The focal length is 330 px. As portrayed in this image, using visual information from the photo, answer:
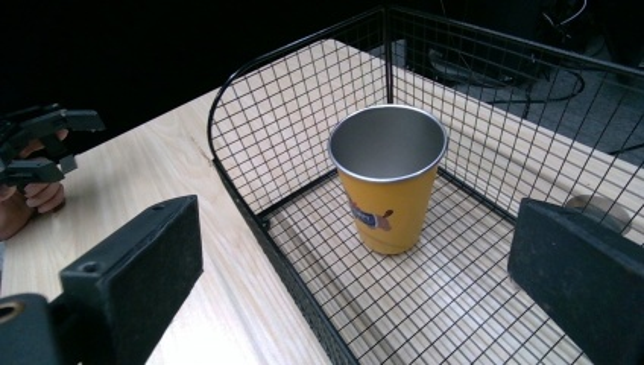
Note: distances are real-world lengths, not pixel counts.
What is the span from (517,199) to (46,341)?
36.1 centimetres

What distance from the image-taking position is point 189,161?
0.466 meters

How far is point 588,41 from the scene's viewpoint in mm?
1666

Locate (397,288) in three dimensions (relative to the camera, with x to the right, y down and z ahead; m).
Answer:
(0.065, 0.091, 0.284)

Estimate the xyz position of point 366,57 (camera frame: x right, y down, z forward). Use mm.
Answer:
(81, -225, 593)

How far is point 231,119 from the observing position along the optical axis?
0.522 meters

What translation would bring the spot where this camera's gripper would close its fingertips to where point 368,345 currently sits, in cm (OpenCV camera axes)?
(2.8, 12.1, 14.5)

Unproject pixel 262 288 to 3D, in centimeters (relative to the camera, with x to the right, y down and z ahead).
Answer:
(-5.6, 10.0, 31.0)

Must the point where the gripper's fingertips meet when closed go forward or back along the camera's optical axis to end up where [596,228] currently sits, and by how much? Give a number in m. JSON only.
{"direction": "back", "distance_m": 0.040}

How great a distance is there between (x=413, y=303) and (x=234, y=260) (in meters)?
0.179

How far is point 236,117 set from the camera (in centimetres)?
52.4

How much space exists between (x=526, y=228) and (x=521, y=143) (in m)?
0.343

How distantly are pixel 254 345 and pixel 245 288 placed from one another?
56mm

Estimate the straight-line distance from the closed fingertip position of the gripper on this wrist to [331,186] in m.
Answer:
0.269

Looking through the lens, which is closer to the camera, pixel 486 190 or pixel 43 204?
pixel 486 190

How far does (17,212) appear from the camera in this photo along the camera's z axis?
16.24 inches

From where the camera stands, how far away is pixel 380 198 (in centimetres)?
23.1

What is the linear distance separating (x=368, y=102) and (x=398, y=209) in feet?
0.925

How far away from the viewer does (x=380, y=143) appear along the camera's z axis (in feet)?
0.962

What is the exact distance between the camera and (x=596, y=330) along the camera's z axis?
68 mm

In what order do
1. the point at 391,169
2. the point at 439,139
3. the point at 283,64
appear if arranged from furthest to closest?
the point at 283,64 > the point at 391,169 > the point at 439,139

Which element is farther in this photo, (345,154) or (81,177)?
(81,177)

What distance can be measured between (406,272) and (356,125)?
0.136 m

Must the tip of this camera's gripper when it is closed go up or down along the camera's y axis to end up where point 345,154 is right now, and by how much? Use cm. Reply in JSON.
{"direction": "up", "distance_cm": 3.0}

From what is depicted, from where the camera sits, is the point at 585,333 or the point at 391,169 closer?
the point at 585,333

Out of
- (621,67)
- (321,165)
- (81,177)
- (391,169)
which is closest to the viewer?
(621,67)

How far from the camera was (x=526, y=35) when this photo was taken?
135.1cm
